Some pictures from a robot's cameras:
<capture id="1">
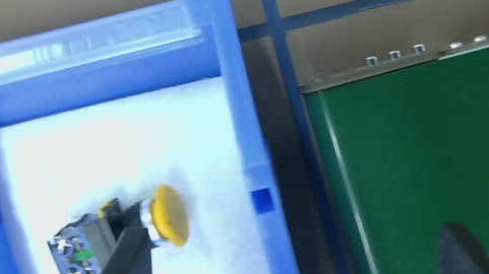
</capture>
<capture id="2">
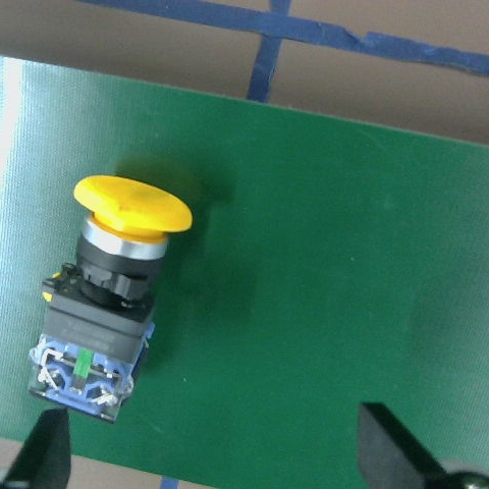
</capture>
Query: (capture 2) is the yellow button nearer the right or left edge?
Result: left
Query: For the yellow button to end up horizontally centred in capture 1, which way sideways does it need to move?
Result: right
